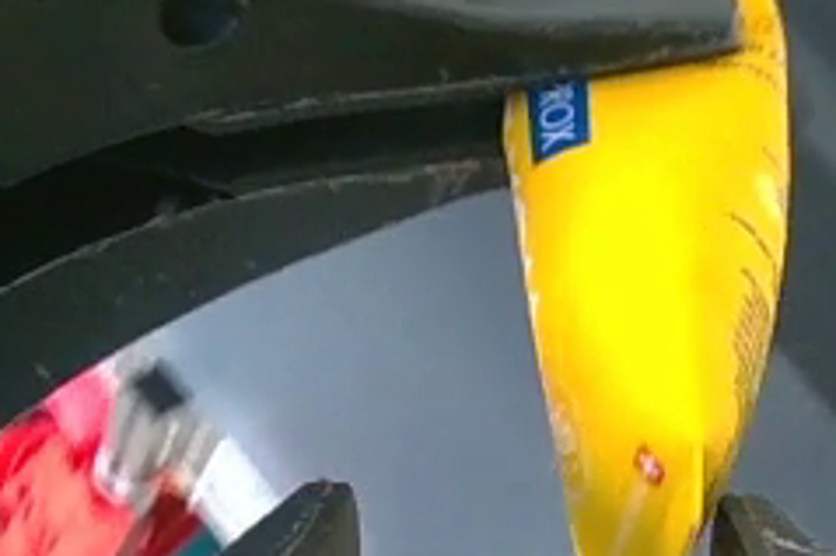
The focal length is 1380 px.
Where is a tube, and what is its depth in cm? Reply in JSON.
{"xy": [669, 236], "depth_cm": 15.1}
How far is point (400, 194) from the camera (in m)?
0.170
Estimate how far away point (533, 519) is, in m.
0.626
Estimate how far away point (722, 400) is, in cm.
13.5
